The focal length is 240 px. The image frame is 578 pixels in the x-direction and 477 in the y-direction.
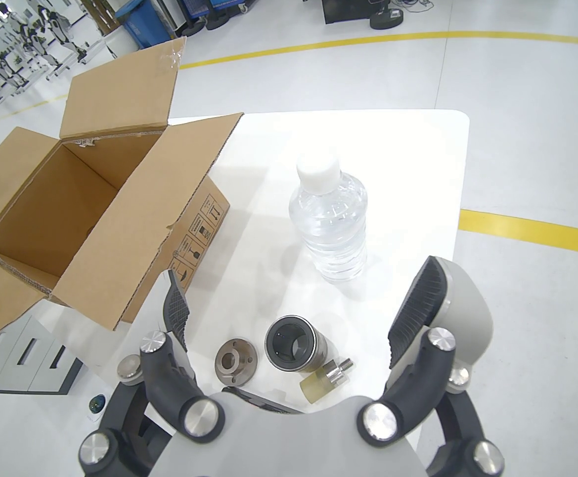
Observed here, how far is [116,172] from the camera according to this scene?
1.535 ft

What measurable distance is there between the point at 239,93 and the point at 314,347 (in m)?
2.144

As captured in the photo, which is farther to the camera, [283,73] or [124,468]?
[283,73]

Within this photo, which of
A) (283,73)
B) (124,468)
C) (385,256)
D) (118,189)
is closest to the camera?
(124,468)

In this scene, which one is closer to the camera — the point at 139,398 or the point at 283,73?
the point at 139,398

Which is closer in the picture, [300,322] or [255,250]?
[300,322]

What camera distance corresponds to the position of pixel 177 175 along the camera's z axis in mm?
226

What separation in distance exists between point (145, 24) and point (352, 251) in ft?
13.072

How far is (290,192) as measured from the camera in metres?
0.397

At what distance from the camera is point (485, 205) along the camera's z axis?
0.905 m

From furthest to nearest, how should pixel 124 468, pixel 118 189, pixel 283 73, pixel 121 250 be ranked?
pixel 283 73 > pixel 118 189 > pixel 121 250 > pixel 124 468

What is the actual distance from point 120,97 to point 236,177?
0.702 feet

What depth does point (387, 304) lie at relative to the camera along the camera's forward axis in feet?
0.889

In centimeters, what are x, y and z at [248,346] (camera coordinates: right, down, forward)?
(-4.9, 13.3, 28.7)

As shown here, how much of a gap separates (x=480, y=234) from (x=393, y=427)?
107.3cm

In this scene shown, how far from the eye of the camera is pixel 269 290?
32.5cm

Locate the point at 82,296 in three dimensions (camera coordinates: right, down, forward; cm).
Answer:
(-17.1, 4.9, 19.3)

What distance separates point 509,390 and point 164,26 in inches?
174.85

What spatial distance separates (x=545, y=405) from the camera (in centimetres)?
58.6

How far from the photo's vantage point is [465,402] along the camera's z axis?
0.069 meters

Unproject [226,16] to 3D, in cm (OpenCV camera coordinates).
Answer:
(-76.2, -270.0, 274.8)

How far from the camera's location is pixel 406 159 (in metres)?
0.355

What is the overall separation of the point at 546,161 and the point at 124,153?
147.1 centimetres
